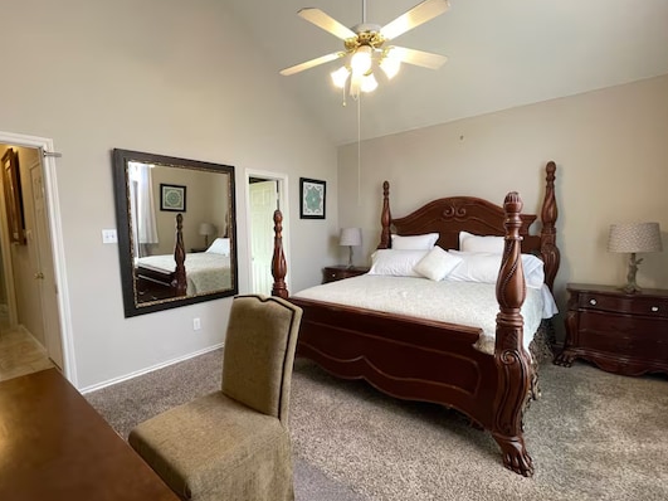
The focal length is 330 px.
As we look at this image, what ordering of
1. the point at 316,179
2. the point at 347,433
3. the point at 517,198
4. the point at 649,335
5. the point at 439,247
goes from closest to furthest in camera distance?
the point at 517,198 → the point at 347,433 → the point at 649,335 → the point at 439,247 → the point at 316,179

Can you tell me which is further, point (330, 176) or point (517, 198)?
point (330, 176)

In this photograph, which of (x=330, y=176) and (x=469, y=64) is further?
(x=330, y=176)

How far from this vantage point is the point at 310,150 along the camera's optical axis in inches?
181

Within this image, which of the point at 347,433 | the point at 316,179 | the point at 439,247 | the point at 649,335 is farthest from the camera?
the point at 316,179

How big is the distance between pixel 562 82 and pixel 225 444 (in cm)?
401

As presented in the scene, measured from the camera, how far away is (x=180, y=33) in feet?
10.0

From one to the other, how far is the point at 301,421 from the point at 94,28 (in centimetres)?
335

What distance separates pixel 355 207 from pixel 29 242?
3.98 metres

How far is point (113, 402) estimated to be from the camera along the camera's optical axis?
2420mm

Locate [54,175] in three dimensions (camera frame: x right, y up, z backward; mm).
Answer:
(-2087, 557, -2357)

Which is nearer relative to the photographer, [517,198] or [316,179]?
[517,198]

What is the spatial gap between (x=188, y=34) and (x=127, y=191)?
1.63m

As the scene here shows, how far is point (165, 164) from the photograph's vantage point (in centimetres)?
299

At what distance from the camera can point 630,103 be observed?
314 centimetres

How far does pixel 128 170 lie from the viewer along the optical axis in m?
2.74

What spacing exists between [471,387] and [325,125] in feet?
12.6

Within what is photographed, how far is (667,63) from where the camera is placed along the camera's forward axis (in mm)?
2925

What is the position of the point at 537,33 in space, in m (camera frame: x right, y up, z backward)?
(1.68, 1.80, -2.92)

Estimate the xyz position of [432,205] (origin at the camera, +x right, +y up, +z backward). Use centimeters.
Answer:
(119, 54, -416)

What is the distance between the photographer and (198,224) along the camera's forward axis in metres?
3.38

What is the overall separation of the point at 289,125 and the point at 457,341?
336 cm

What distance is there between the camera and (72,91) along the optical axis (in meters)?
2.43
